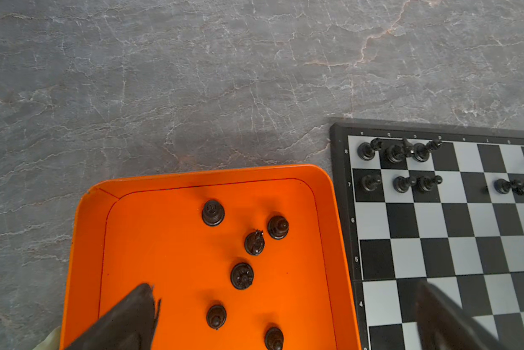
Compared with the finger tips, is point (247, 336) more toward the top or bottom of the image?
Bottom
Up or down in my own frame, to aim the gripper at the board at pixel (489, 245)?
down
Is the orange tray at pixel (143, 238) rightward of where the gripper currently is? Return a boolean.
False
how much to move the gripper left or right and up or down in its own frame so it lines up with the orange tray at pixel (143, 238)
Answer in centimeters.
left by 11.8, then down by 9.0
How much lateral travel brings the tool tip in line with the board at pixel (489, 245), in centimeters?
right by 20.7
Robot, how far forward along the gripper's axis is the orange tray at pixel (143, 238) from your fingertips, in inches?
4.5
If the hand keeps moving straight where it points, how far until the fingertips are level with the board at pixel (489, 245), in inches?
5.7
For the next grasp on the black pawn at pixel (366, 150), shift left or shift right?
right
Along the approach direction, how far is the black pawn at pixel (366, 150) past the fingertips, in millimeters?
187
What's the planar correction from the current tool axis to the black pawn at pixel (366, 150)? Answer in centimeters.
right by 8.3, then down by 5.4
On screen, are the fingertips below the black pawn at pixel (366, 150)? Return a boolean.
True
